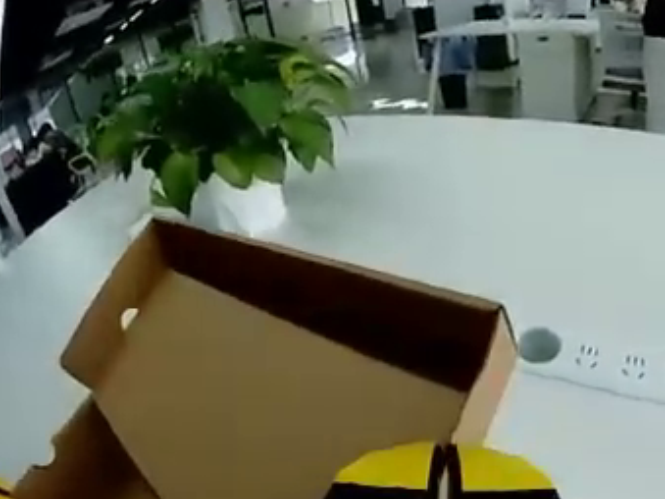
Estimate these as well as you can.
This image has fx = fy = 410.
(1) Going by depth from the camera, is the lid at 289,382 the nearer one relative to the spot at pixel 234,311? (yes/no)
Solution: Yes.
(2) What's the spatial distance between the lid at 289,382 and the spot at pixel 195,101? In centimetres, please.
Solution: Around 39.9 centimetres.
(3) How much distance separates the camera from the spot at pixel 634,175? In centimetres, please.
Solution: That's 49.9 centimetres.
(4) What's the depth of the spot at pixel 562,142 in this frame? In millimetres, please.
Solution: It's about 658 millimetres away.
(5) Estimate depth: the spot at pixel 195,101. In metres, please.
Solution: Approximately 0.479 metres.
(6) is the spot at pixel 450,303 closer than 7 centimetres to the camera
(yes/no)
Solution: No.
